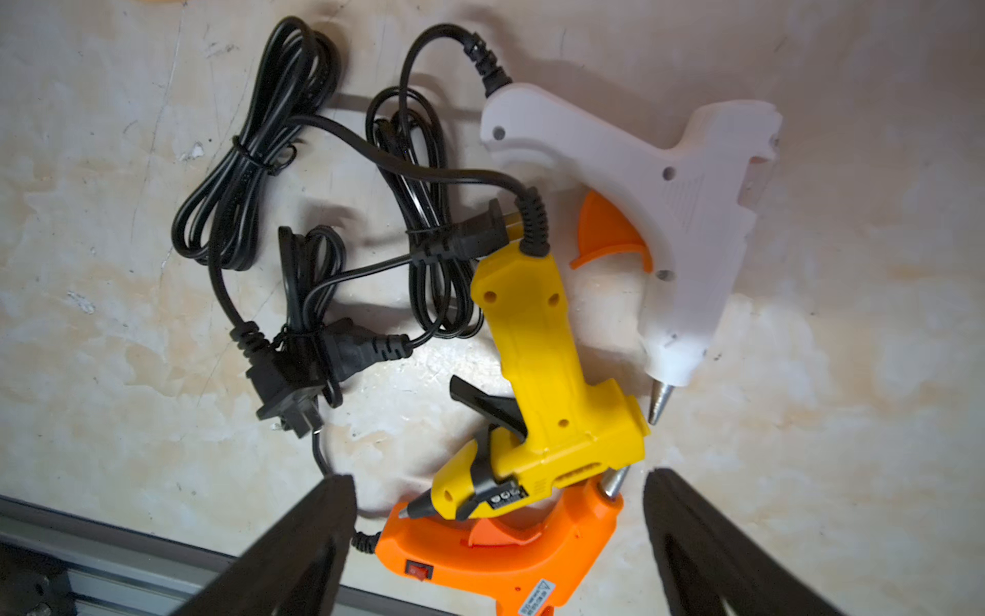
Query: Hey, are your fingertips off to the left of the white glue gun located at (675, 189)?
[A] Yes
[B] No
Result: A
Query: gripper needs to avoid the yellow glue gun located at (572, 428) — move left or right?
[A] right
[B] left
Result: B
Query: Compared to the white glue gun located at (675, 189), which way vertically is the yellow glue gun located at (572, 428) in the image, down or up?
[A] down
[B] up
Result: A
